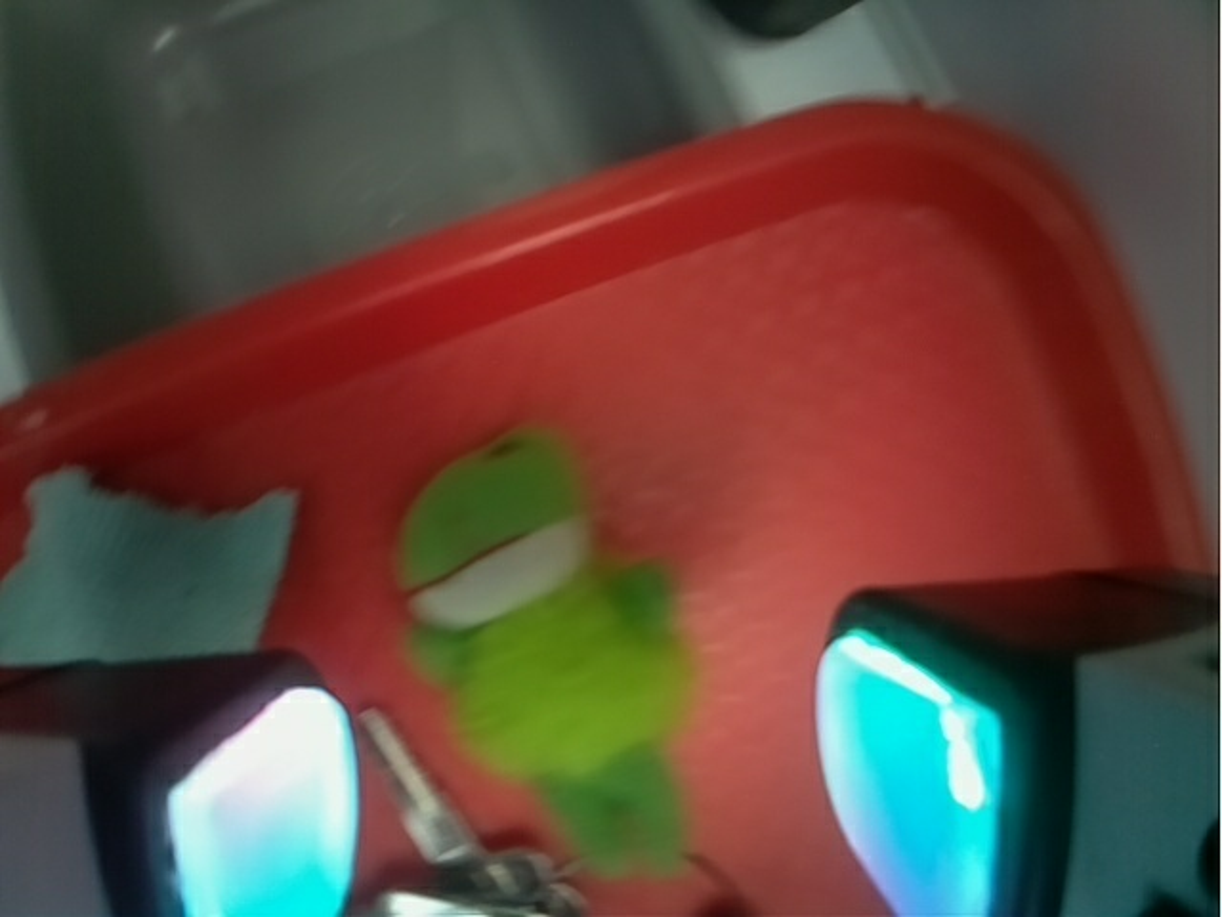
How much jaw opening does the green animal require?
I'd put it at 5.5 centimeters.

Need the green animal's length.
Around 8.9 centimeters long.

